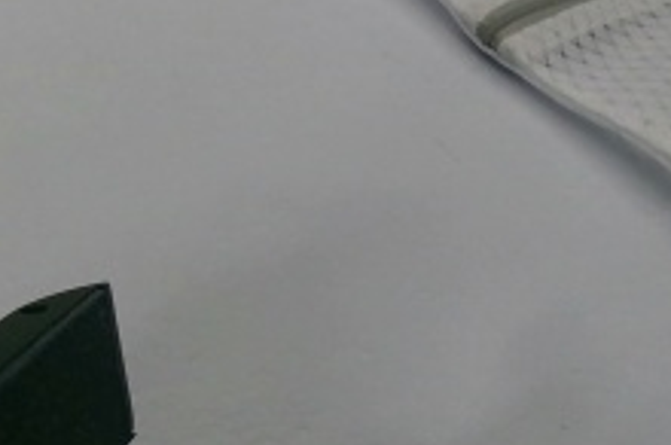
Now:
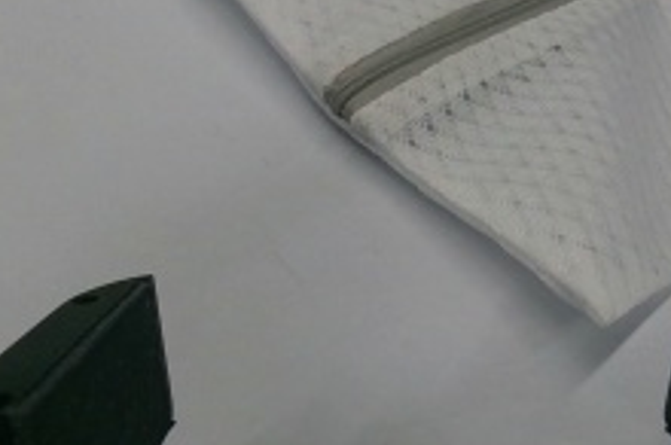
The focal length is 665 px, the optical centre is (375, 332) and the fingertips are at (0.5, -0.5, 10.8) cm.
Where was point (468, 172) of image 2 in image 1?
[594, 85]
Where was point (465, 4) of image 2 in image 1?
out of view
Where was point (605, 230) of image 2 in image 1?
out of view
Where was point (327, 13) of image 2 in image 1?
out of view
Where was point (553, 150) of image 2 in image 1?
[665, 71]
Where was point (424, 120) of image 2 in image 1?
[558, 49]
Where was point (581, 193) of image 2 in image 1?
out of view
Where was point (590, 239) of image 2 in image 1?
out of view
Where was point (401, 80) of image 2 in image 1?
[540, 19]
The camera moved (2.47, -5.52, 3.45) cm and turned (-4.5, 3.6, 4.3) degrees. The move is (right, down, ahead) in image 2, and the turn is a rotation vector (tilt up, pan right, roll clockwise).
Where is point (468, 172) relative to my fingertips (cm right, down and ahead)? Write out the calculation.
Same point in image 1: (594, 85)
Lens distortion: small
With the camera's turn undone = (594, 85) rotated by (4.5, -3.6, -4.3) degrees = (534, 14)
Parallax in y = 14 - 172 = -158 px
Pixels from centre = 14 - 332 = -318 px
Depth = (focal length * move down - pixels from centre * move ahead) / parallax = (665 * (-5.52) - (-318) * 3.45) / (-158) = (-3670.8 - (-1097.1)) / (-158) = -2573.7 / (-158) = 16.3 cm
Right of the camera = (x - centre x) * depth / focal length = (468 - 375) * 16.3 / 665 = 2.3 cm
Down from the camera = (y - centre y) * depth / focal length = (172 - 332) * 16.3 / 665 = -3.9 cm
From the fingertips = (right, down, depth) - fingertips = (2.3, -3.9, 16.3) - (0.5, -0.5, 10.8) = (1.8, -3.4, 5.5) cm
Between the fingers? no
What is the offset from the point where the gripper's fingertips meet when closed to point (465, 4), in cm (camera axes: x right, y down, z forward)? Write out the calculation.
Same point in image 1: out of view, so can't triangulate
Depth by eye ~ 18.6 cm
Right of the camera = (x - centre x) * depth / focal length = (465 - 375) * 18.6 / 665 = 2.5 cm
Down from the camera = (y - centre y) * depth / focal length = (4 - 332) * 18.6 / 665 = -9.2 cm
From the fingertips = (right, down, depth) - fingertips = (2.5, -9.2, 18.6) - (0.5, -0.5, 10.8) = (2.0, -8.7, 7.8) cm
Between the fingers? no
